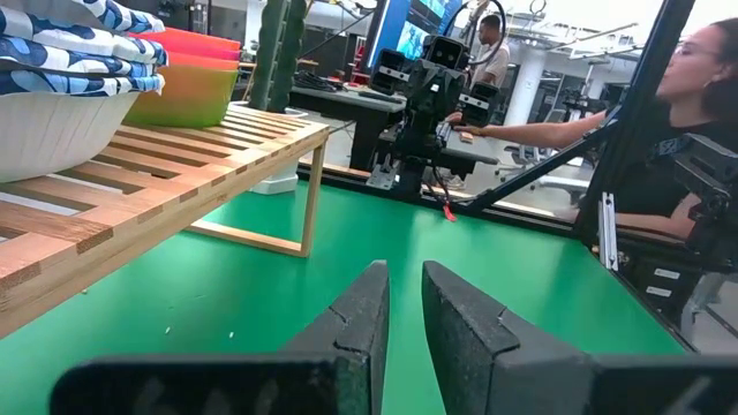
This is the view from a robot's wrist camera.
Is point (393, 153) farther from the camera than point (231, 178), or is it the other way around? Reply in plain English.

I'd go with point (393, 153).

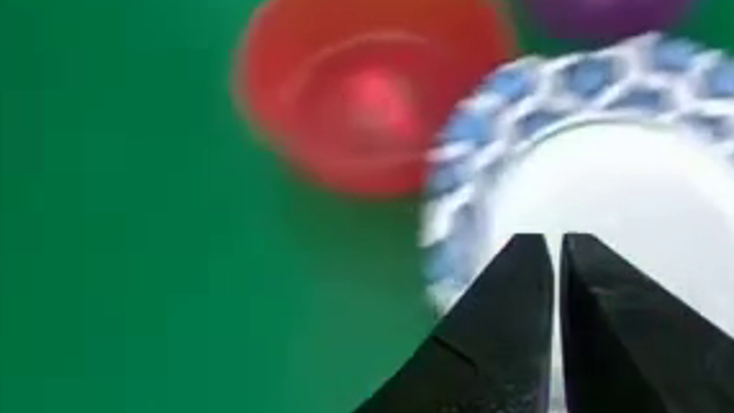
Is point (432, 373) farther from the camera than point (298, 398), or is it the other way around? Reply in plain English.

I'd go with point (298, 398).

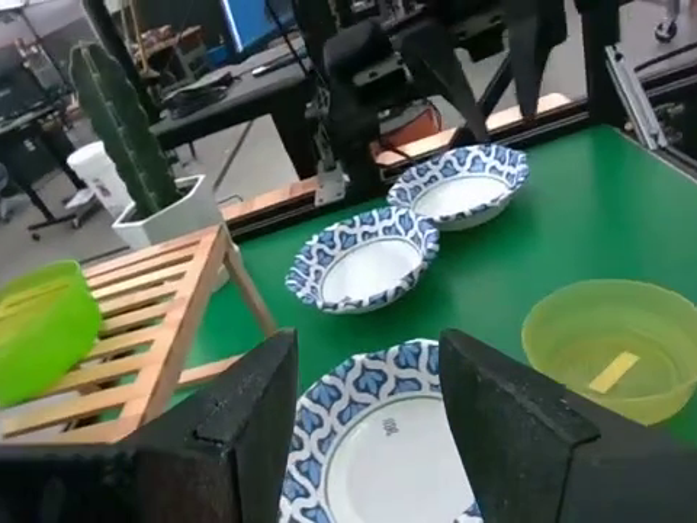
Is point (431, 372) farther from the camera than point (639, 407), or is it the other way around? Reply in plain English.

I'd go with point (431, 372).

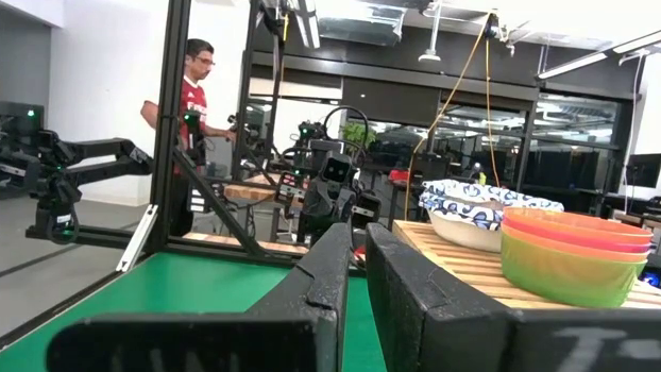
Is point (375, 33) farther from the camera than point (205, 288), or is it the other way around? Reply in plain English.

I'd go with point (375, 33).

